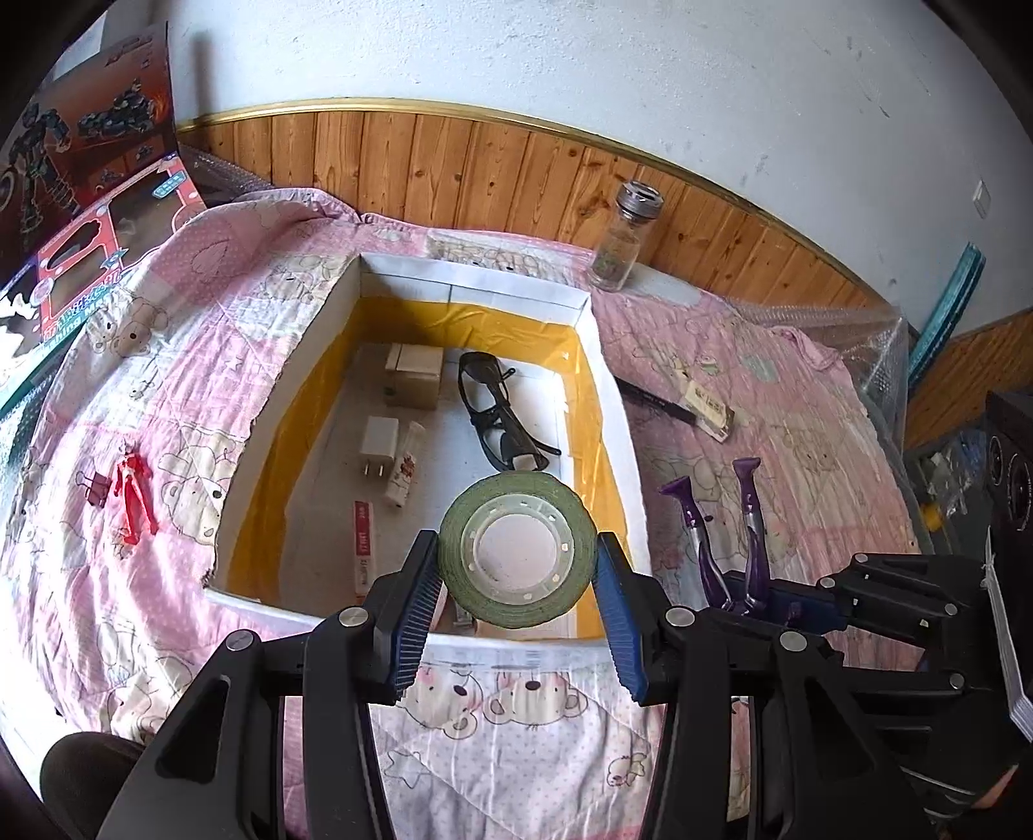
Q: How wide is the tape roll at column 518, row 535, for grasping purposes, in centimeters?
A: 4.7 centimetres or so.
Q: Can you tell me whether the box at column 285, row 526 or the pink cartoon quilt at column 184, row 351 is closer to the camera?
A: It looks like the box is nearer.
Q: i need the depth for the tape roll at column 518, row 535
(Unit: centimeters)
A: About 11.6 centimetres from the camera.
